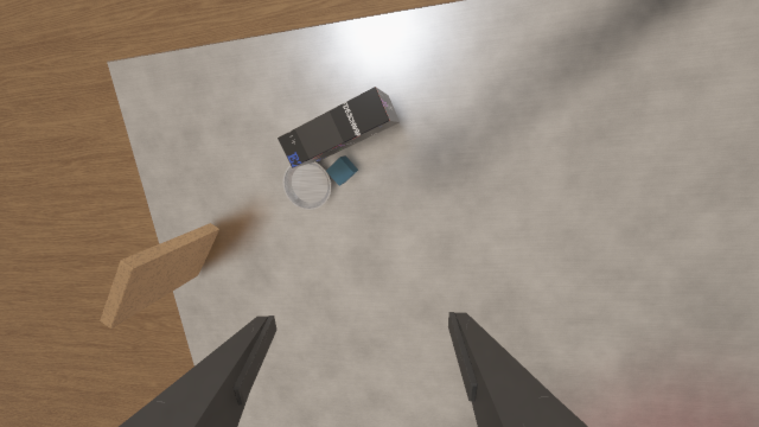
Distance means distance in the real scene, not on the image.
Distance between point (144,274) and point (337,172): 9.3 inches
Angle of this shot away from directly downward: 19 deg
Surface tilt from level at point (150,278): 90 deg
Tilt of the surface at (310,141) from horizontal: 0 deg
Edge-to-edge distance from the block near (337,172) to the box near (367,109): 0.3 inches
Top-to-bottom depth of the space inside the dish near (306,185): 0.4 inches
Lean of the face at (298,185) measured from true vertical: 88 deg
